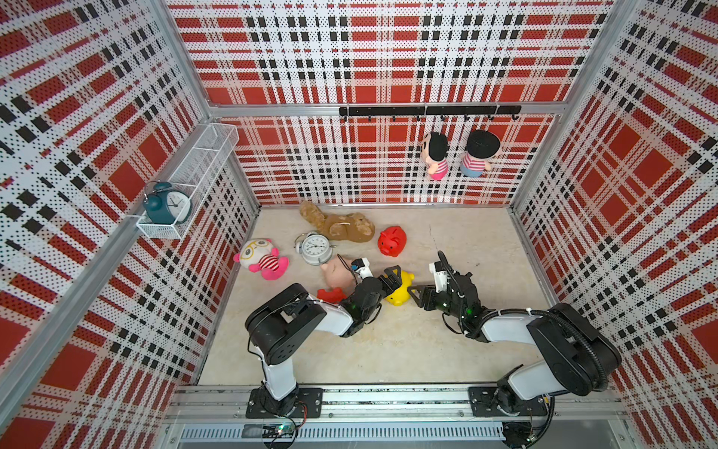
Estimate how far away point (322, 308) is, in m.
0.534
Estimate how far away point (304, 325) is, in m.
0.490
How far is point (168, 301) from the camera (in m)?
0.751
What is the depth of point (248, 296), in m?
0.959
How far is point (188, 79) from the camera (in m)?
0.820
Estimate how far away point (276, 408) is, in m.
0.632
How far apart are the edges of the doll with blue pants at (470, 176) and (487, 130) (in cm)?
16.7
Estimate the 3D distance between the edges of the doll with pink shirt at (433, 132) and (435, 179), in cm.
17.0
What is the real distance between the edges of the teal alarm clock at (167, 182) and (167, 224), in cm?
10.9
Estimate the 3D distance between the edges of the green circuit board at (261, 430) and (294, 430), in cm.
10.6
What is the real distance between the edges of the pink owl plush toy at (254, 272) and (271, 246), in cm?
11.4
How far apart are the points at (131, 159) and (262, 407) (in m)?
0.705
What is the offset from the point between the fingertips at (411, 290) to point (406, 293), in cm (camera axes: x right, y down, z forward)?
-1.9, 0.7, -1.7
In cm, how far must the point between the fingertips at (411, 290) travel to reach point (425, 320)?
11.4
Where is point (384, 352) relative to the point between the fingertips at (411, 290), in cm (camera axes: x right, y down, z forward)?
-9.0, 17.8, -5.9
